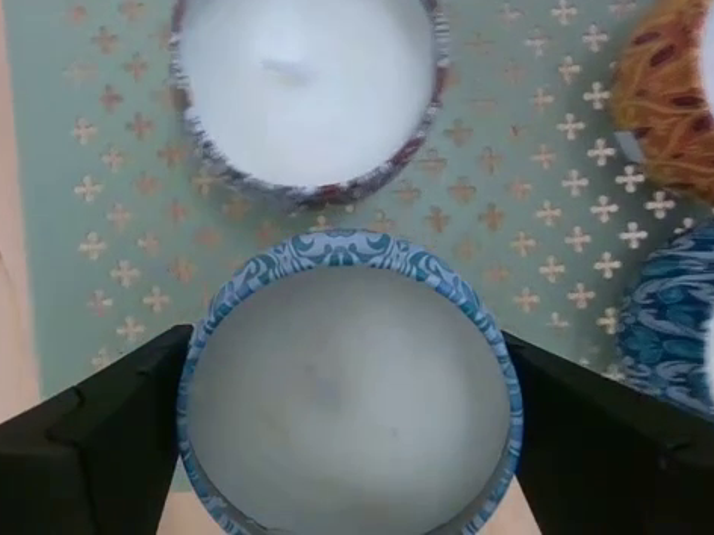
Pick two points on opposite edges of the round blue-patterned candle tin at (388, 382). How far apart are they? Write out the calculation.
Actual span ≈ 5.4 cm
Edges: (180, 382), (516, 382)
Apparent span = 516 - 180 = 336 px
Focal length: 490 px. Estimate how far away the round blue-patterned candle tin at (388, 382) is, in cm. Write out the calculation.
Depth = focal length * actual span / apparent span = 490 * 5.4 / 336 = 7.9 cm
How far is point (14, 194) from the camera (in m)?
0.284
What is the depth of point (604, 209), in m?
0.136
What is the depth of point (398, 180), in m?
0.136
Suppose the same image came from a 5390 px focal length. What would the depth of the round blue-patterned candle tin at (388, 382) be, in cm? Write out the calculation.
Depth = focal length * actual span / apparent span = 5390 * 5.4 / 336 = 86.6 cm
